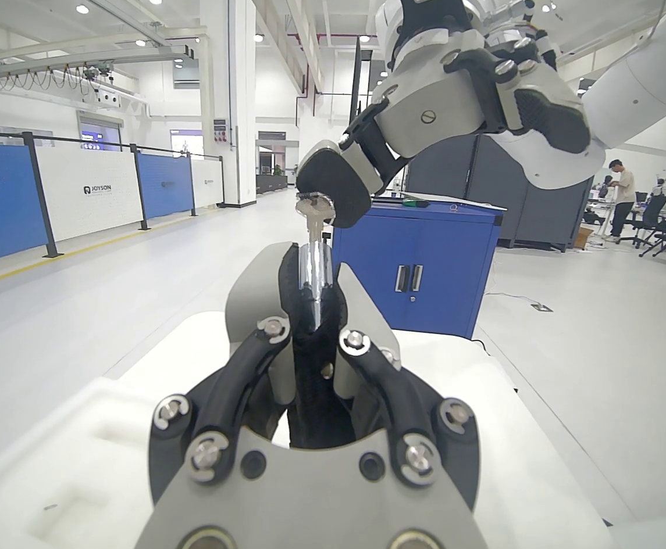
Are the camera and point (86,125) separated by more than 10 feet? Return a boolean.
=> True
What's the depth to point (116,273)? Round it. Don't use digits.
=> Seven feet.
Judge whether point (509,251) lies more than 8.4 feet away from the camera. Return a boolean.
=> True
